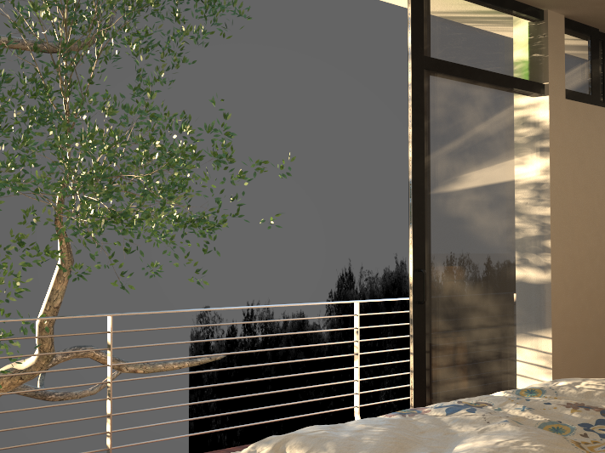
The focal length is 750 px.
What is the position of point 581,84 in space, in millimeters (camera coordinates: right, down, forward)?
(1698, -863, 4543)

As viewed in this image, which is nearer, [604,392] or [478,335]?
[604,392]

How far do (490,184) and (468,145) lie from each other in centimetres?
26

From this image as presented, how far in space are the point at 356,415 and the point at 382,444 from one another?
2.98 m

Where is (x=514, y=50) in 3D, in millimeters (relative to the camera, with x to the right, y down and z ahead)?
(1175, -975, 4146)

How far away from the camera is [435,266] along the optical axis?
370 centimetres

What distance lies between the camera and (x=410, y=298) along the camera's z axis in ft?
11.8

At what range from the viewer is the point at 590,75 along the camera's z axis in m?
4.60

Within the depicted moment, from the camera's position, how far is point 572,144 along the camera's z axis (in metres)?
4.40

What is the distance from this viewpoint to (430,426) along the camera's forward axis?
212 cm

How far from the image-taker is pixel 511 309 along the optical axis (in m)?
4.07

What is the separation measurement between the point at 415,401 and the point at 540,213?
4.56ft

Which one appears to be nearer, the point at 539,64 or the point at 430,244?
the point at 430,244

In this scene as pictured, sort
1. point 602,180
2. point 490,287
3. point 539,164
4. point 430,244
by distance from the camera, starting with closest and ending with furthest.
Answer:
1. point 430,244
2. point 490,287
3. point 539,164
4. point 602,180

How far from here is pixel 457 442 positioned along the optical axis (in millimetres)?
1962

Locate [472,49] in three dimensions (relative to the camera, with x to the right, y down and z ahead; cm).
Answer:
(89, -93, 393)

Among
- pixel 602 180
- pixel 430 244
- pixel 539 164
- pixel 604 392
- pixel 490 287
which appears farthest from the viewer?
pixel 602 180

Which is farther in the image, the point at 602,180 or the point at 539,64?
the point at 602,180

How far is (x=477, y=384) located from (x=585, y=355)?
94cm

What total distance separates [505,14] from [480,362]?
1897mm

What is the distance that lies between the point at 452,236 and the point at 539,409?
1567 mm

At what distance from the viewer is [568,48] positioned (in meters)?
4.47

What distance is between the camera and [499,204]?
4.03 m
